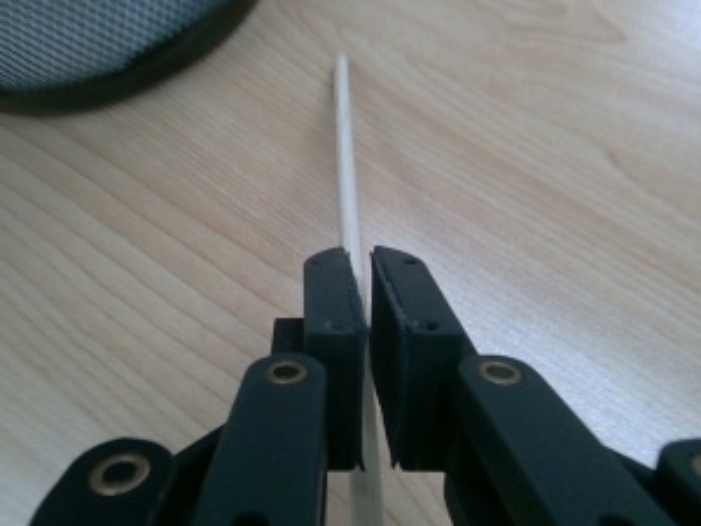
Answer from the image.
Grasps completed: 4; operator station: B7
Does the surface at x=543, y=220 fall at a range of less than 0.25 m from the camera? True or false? True
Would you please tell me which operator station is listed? The operator station listed is B7.
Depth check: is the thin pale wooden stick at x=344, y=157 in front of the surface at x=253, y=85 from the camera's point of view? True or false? True
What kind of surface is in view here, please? A light wood-grain surface
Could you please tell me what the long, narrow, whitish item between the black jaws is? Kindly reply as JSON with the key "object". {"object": "thin stick"}
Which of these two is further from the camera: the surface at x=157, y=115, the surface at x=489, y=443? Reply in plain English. The surface at x=157, y=115 is deeper.
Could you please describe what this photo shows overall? A black two-jawed gripper reaches in from the bottom of the photo, with a thin pale stick running between its jaws and out ahead of them. Everything is over a light wood-grain surface, and part of a rounded grey mesh object with a dark rim shows in the top left corner.
